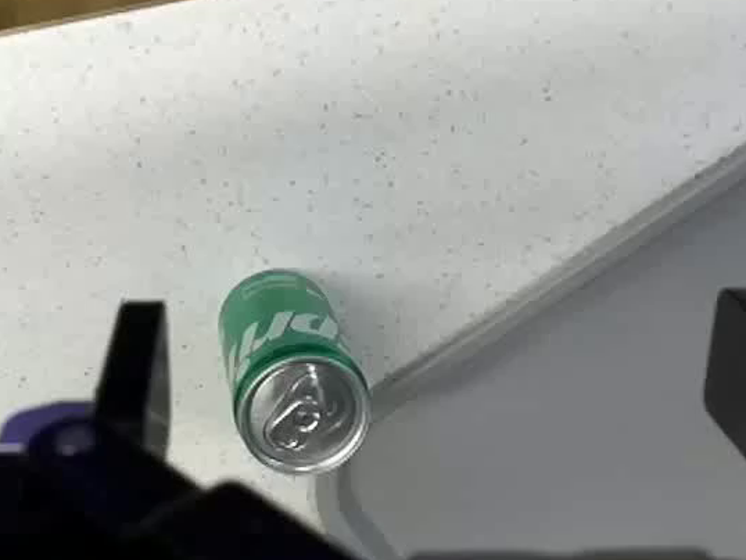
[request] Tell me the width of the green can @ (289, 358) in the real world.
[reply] 5.3 centimeters.
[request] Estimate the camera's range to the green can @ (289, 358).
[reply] 41.9 centimeters.
